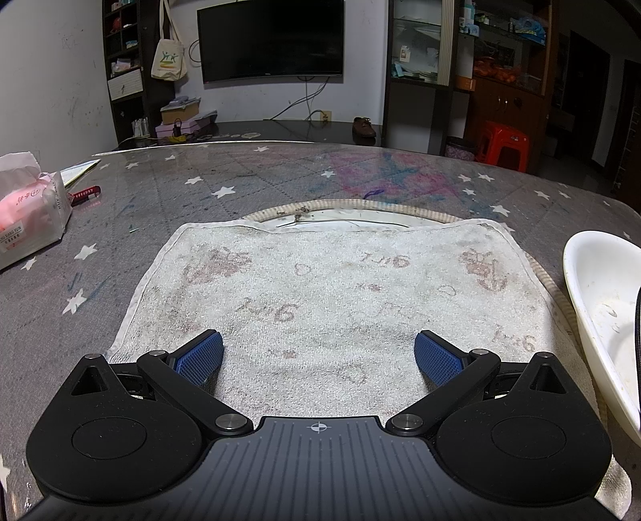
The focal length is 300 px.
Out of the spot at pixel column 140, row 197 and the spot at pixel column 463, row 74, which one is the farther away? the spot at pixel column 463, row 74
distance from camera to the spot at pixel column 271, row 33? around 62.7 inches
Estimate depth: the spot at pixel column 136, row 322. around 6.2 inches
Who's closer to the camera, the spot at pixel column 430, row 184 or the spot at pixel column 268, row 108? the spot at pixel column 430, row 184
What's the 3D distance the spot at pixel column 463, row 74 to the spot at pixel column 430, row 184? around 76.0 inches
